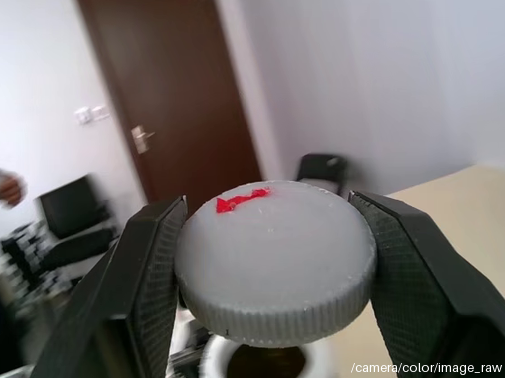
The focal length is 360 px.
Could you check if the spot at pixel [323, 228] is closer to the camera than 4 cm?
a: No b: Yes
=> a
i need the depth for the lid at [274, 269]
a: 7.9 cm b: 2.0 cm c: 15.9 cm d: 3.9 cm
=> a
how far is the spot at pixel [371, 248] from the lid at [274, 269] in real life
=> 2.3 cm
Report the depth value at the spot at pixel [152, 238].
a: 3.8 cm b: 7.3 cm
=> b
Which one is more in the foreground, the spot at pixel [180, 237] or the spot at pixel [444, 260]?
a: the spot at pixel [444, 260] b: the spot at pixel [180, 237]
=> a
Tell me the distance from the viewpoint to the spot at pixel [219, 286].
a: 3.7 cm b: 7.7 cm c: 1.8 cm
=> b
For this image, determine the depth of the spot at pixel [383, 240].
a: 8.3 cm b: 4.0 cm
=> a
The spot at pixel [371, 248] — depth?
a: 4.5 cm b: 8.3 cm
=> b
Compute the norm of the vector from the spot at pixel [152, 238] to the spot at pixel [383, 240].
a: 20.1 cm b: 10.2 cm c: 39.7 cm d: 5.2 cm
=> d
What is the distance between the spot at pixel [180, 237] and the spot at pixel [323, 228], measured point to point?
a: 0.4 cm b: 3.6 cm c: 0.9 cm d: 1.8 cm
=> b
